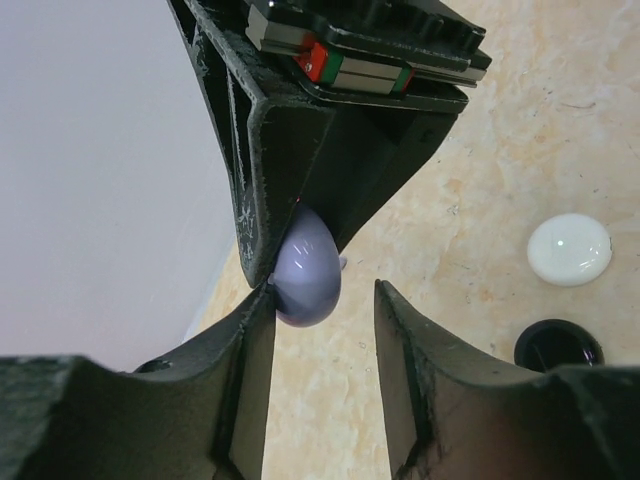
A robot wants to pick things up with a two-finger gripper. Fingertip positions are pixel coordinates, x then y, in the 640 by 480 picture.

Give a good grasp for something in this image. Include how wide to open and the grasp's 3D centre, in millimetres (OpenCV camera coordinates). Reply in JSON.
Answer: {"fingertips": [[528, 287], [618, 215]], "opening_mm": 71, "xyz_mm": [166, 8, 260]}

